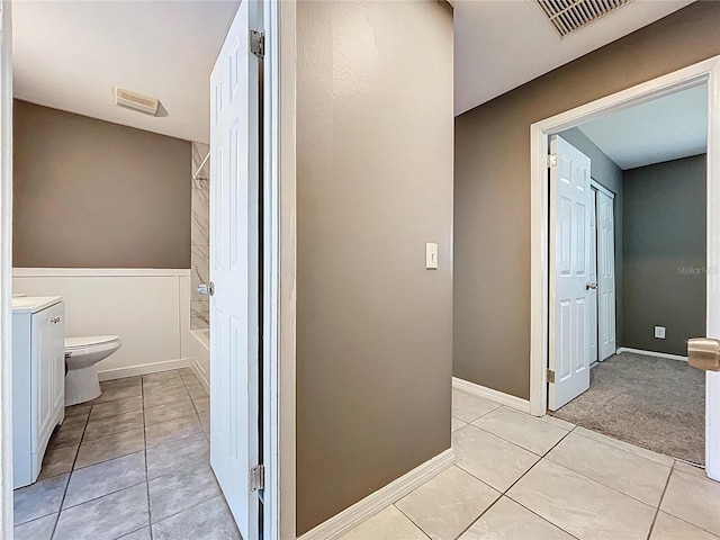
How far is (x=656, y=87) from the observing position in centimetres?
165

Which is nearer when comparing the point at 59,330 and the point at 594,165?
the point at 59,330

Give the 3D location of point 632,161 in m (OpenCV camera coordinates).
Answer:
(3.28, -1.31, 3.75)

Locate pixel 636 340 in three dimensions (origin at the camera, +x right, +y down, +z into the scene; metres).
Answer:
(3.49, 0.89, 3.94)

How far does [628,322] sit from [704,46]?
11.6ft

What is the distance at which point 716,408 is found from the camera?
1.48 metres

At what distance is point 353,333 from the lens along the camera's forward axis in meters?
1.21

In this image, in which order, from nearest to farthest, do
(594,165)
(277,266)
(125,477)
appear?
(277,266)
(125,477)
(594,165)

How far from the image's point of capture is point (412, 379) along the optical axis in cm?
142

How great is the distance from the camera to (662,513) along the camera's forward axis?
128 centimetres

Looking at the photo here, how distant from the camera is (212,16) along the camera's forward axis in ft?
5.62

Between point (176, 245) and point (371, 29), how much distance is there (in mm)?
2884

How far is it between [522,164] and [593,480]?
1904 mm

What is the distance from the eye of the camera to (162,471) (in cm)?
152

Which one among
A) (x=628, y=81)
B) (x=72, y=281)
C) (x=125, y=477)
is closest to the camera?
(x=125, y=477)

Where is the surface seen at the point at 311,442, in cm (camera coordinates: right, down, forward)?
(-17, 61, 110)

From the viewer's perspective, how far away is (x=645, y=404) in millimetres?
2369

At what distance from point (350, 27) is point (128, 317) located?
3076mm

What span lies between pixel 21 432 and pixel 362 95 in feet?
6.96

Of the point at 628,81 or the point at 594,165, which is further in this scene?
the point at 594,165

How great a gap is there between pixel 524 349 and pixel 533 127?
5.07 ft

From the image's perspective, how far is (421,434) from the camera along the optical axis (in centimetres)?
147
